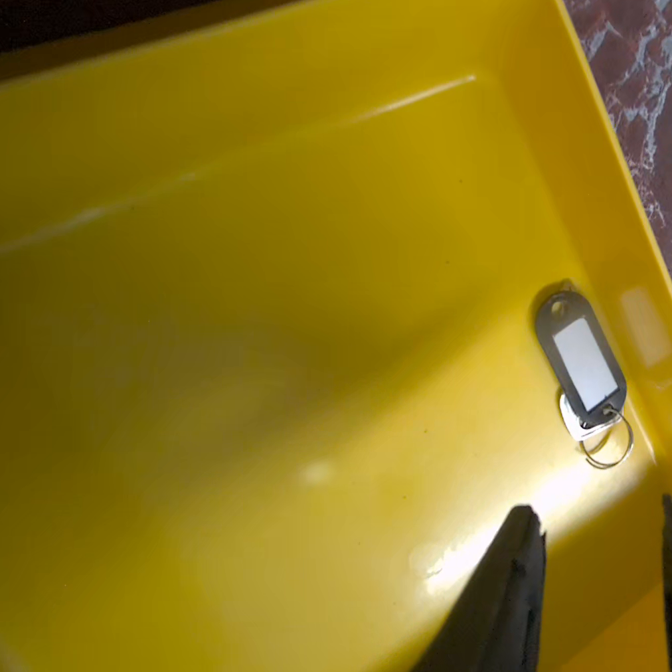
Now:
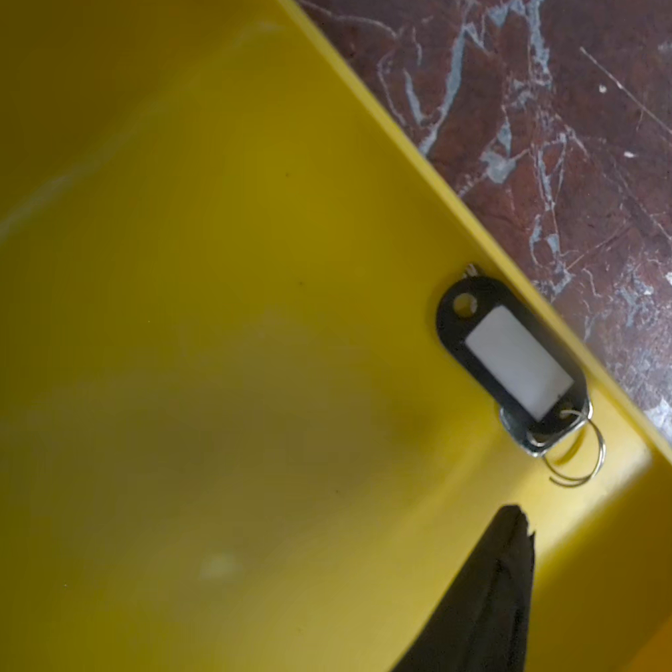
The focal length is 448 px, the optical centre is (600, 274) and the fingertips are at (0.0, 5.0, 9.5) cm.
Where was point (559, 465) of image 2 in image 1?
[593, 450]
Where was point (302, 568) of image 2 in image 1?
[381, 489]
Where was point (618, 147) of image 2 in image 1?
out of view
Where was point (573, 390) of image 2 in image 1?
[616, 394]
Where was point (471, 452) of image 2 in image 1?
[529, 426]
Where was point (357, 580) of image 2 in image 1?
[420, 510]
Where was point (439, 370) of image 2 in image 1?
[527, 354]
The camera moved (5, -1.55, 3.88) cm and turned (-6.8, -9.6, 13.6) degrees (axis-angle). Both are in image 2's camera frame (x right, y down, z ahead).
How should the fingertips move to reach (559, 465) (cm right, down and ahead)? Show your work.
Match in image 1: (593, 450)
Lens distortion: small
Without the rotation = (593, 450) rotated by (6.8, 9.6, -13.6) degrees = (702, 382)
Parallax in x = 702 - 559 = 143 px
Pixels from centre = 702 - 600 = 102 px
Depth = (focal length * move right - pixels from centre * move ahead) / parallax = (448 * 5 - 102 * 3.88) / 143 = (2240 - 395.76) / 143 = 1844.24 / 143 = 12.9 cm
Right of the camera: about -1.2 cm
Down from the camera: about 5.2 cm
From the fingertips = (right, down, depth) - fingertips = (-1.2, 5.2, 12.9) - (0.0, 5.0, 9.5) = (-1.2, 0.2, 3.4) cm
Would closing now pinch that exact spot? no
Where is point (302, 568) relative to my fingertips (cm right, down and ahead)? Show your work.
Match in image 1: (381, 489)
Lens distortion: small
Without the rotation = (381, 489) rotated by (6.8, 9.6, -13.6) degrees = (519, 449)
Parallax in x = 519 - 302 = 217 px
Pixels from centre = 519 - 600 = -81 px
Depth = (focal length * move right - pixels from centre * move ahead) / parallax = (448 * 5 - (-81) * 3.88) / 217 = (2240 - (-314.28)) / 217 = 2554.28 / 217 = 11.8 cm
Right of the camera: about -7.9 cm
Down from the camera: about 7.3 cm
From the fingertips = (right, down, depth) - fingertips = (-7.9, 7.3, 11.8) - (0.0, 5.0, 9.5) = (-7.9, 2.3, 2.3) cm
Would closing now pinch that exact spot? no
